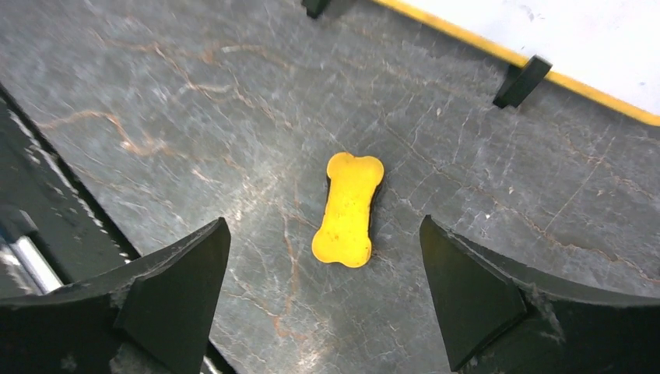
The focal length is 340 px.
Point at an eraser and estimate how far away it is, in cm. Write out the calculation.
Pixel: (349, 209)
Opposite edges: (339, 262), (356, 156)
Size in the image = √((356 − 339)² + (262 − 156)²) = 107 px
Actual size ≈ 6.9 cm
Depth = focal length × actual size ÷ size in the image = 340 × 6.9 ÷ 107 = 21.9 cm
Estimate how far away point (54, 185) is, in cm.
25.3
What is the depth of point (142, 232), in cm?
24.2
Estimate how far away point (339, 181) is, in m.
0.217
